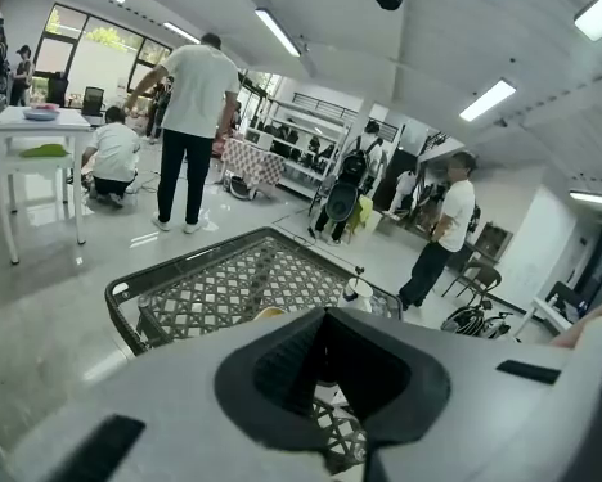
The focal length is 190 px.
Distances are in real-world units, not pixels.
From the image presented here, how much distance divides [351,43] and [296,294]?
3.563m

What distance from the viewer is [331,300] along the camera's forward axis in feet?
1.903

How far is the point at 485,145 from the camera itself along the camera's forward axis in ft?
8.932

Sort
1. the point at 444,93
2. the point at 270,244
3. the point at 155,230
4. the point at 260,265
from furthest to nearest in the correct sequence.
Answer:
the point at 444,93 > the point at 155,230 > the point at 270,244 > the point at 260,265

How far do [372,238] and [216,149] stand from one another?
4.297 m

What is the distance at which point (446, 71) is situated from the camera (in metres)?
1.581

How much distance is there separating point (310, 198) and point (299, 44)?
3.187 meters

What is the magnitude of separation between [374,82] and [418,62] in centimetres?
134.6

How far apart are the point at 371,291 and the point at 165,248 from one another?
1.550 m

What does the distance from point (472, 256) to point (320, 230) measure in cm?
335.9

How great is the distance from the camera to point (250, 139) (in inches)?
114.24

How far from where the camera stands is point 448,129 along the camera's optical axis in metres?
3.050

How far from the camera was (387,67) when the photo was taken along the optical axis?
2197 mm

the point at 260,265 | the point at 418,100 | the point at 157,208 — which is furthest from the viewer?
the point at 418,100

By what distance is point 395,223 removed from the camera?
3.974 metres

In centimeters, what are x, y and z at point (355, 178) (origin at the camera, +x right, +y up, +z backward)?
(62.3, 71.9, -207.6)

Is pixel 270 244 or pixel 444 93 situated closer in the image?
pixel 270 244

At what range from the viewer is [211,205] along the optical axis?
2.339 m

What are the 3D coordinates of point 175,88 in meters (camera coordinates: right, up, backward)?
(-0.933, 1.042, -1.012)

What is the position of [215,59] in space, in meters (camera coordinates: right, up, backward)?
(-0.638, 1.221, -0.955)

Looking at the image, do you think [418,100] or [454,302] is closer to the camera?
[454,302]

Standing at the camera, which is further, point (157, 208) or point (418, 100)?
point (418, 100)

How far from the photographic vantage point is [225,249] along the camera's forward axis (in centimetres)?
58.7
